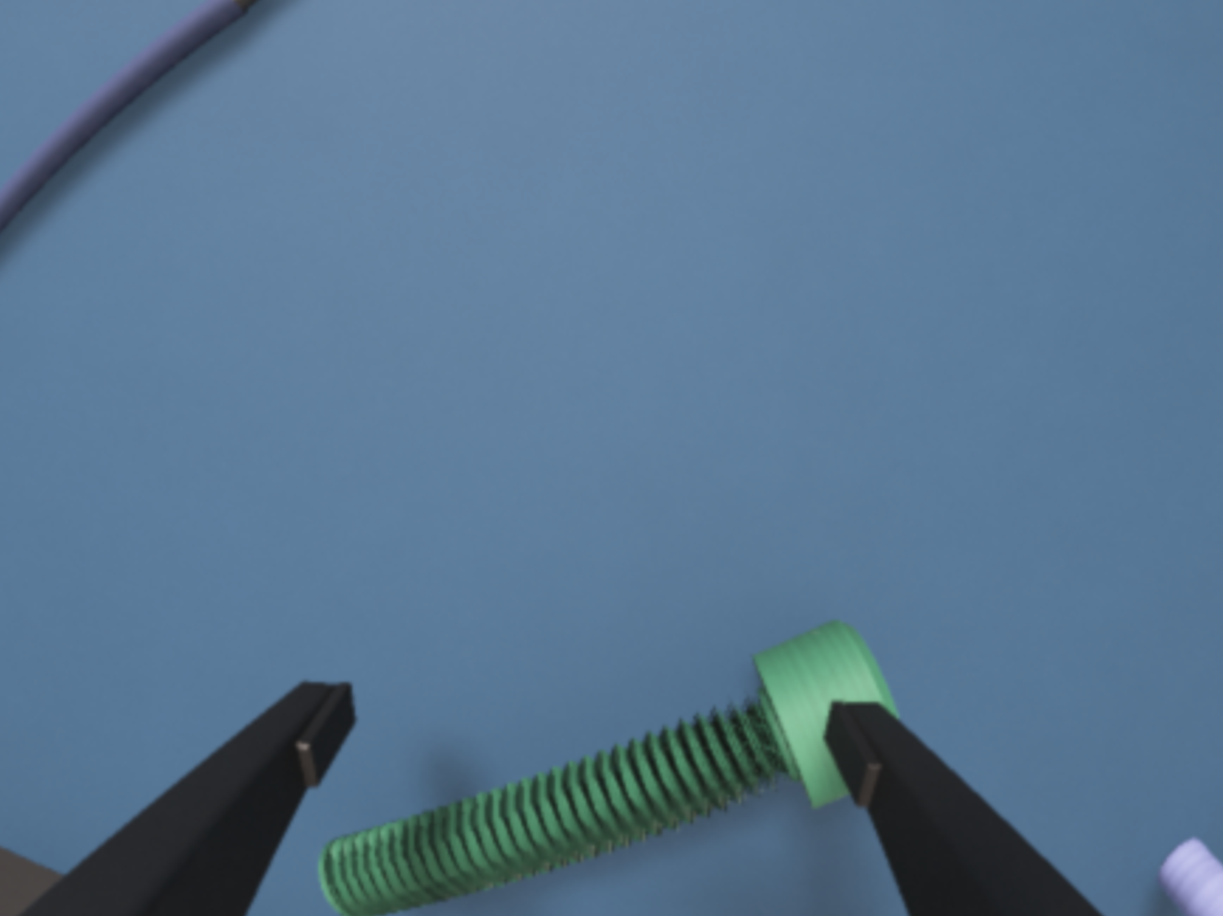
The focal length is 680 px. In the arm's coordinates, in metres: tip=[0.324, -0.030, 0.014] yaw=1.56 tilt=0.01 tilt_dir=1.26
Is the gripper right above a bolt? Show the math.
Bolt: pixel (615, 787)
Going straight down, the gripper lands at: (591, 625)
Offset right in the image ≈ 0.005 m
Offset up in the image ≈ -0.023 m
Image right, in the arm's axes = (cos(yaw), sin(yaw)) = (cos(1.56), sin(1.56)) = (0.011, 1.000)
Image up, in the arm's axes = (-sin(yaw), cos(yaw)) = (-1.000, 0.011)
Move = offset right × image right + offset up × image up = 0.005 × (0.011, 1.000) + (-0.023) × (-1.000, 0.011) = (0.023, 0.005) m
Goal = tip + move = (0.324, -0.030) + (0.023, 0.005) = (0.347, -0.025) m
Length of the move = √(0.023² + 0.005²) = 0.024 m
Lined up (within 0.02 m)? 0.024 ≥ 0.02, so no
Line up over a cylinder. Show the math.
Cylinder: pixel (1213, 903)
Going straight down, the gripper lands at: (591, 625)
Offset right in the image ≈ 0.199 m
Offset up in the image ≈ -0.085 m
Image right, in the arm's axes = (cos(yaw), sin(yaw)) = (cos(1.56), sin(1.56)) = (0.011, 1.000)
Image up, in the arm's axes = (-sin(yaw), cos(yaw)) = (-1.000, 0.011)
Move = offset right × image right + offset up × image up = 0.199 × (0.011, 1.000) + (-0.085) × (-1.000, 0.011) = (0.087, 0.198) m
Goal = tip + move = (0.324, -0.030) + (0.087, 0.198) = (0.411, 0.168) m
Length of the move = √(0.087² + 0.198²) = 0.216 m
Lined up before the move (within 0.02 m)? 0.216 ≥ 0.02, so no
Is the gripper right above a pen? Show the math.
Pen: pixel (119, 100)
Going straight down, the gripper lands at: (591, 625)
Offset right in the image ≈ -0.096 m
Offset up in the image ≈ 0.107 m
Image right, in the arm's axes = (cos(yaw), sin(yaw)) = (cos(1.56), sin(1.56)) = (0.011, 1.000)
Image up, in the arm's axes = (-sin(yaw), cos(yaw)) = (-1.000, 0.011)
Move = offset right × image right + offset up × image up = -0.096 × (0.011, 1.000) + 0.107 × (-1.000, 0.011) = (-0.108, -0.095) m
Goal = tip + move = (0.324, -0.030) + (-0.108, -0.095) = (0.216, -0.125) m
Length of the move = √((-0.108)² + (-0.095)²) = 0.144 m
Lined up (within 0.02 m)? 0.144 ≥ 0.02, so no
